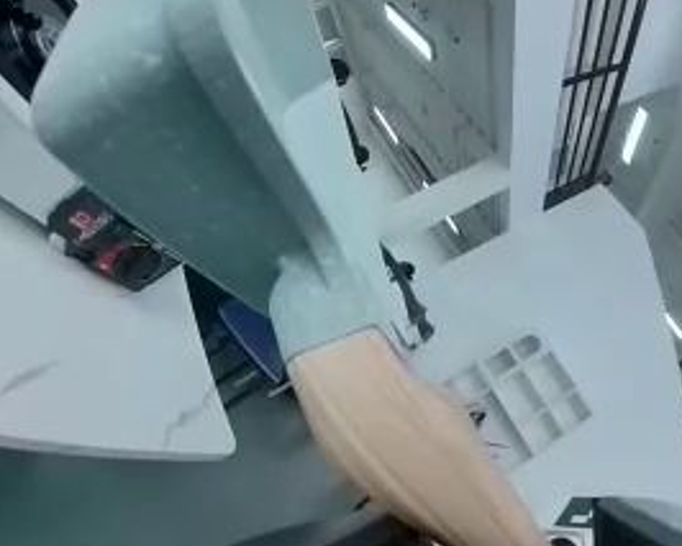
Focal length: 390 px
The distance from the camera to the point at column 619, row 383 comes out to 269 cm.
Comparing how far the point at column 624, row 44 and the point at column 444, row 283 are from the camera, the farther is the point at column 444, row 283.
In this image, the depth of the point at column 144, row 344 is roughly 40 cm.
The photo places the point at column 265, row 411 at a depth of 244 cm.
In camera coordinates, the point at column 496, row 419 has a depth of 297 cm.
The point at column 498, row 214 is at a depth of 384 cm.
